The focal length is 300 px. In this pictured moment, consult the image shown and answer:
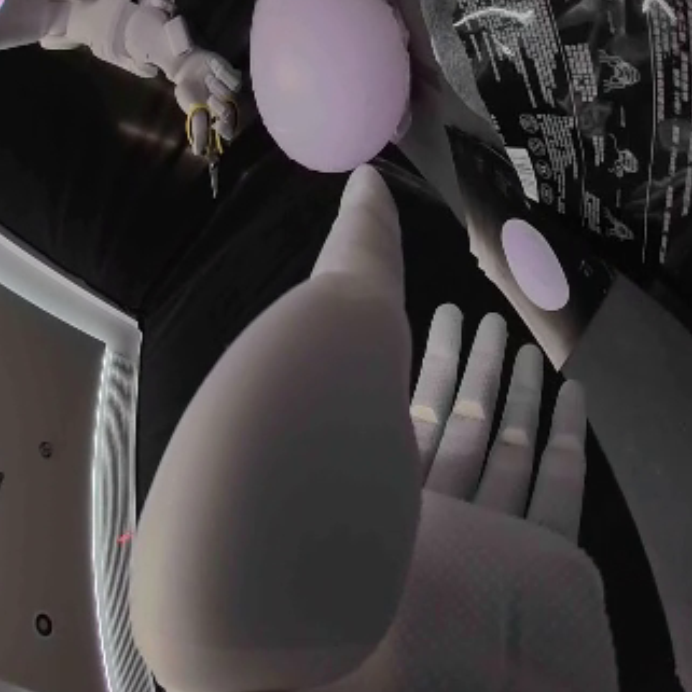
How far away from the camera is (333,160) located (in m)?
0.27

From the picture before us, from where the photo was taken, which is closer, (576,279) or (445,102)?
(576,279)

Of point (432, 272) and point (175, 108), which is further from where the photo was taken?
point (175, 108)

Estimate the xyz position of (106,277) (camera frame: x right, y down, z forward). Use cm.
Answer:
(-136.1, -31.2, 133.3)

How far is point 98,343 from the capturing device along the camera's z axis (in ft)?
4.20

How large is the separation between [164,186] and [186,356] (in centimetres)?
68.0

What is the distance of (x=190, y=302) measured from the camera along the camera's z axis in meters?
1.31

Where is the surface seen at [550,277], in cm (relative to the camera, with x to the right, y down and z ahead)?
(16.9, -4.6, 20.4)

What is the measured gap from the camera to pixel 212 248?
52.74 inches

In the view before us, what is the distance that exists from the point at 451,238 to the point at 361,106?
0.56 meters

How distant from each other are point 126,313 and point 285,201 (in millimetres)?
1192

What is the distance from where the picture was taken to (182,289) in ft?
4.58

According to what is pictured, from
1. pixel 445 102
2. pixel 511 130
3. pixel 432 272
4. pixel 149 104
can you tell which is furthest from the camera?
pixel 149 104

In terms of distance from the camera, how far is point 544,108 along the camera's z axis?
95 mm

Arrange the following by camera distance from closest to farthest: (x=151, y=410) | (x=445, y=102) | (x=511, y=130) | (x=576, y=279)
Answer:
(x=511, y=130), (x=576, y=279), (x=445, y=102), (x=151, y=410)

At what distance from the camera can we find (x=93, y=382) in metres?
1.19

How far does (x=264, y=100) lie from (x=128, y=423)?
1.58 metres

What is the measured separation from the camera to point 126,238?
49.63 inches

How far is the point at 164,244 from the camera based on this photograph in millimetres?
1383

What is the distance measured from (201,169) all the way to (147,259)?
1.733ft

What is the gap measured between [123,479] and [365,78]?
1.62m

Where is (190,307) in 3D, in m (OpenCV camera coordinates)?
(-0.750, -0.150, 1.300)

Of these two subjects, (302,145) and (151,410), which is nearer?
(302,145)
